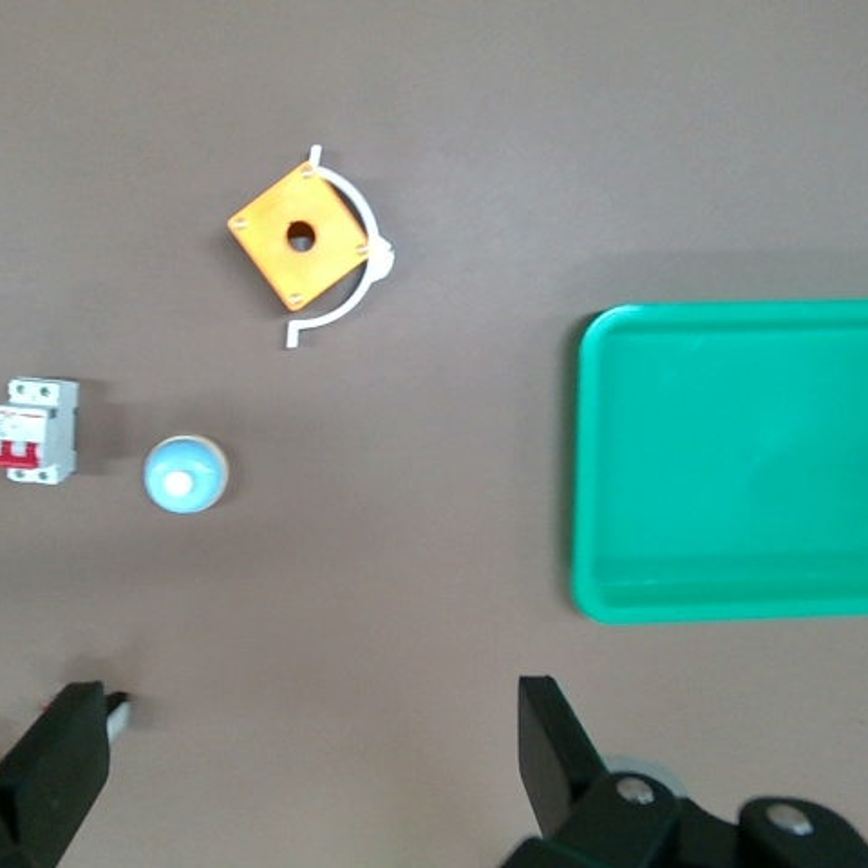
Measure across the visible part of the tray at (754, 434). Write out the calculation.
Physical size ≈ 26.4 cm
Opposite edges: (750, 302), (756, 617)
Size in the image = √((756 - 750)² + (617 - 302)²) = 315 px
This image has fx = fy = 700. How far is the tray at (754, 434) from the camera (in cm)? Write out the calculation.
Depth = focal length · physical size / size in the image = 700 · 26.4 / 315 = 58.7 cm
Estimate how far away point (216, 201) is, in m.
0.54
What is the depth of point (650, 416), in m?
0.58
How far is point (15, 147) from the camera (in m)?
0.53
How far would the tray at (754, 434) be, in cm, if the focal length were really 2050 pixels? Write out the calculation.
Depth = focal length · physical size / size in the image = 2050 · 26.4 / 315 = 171.8 cm
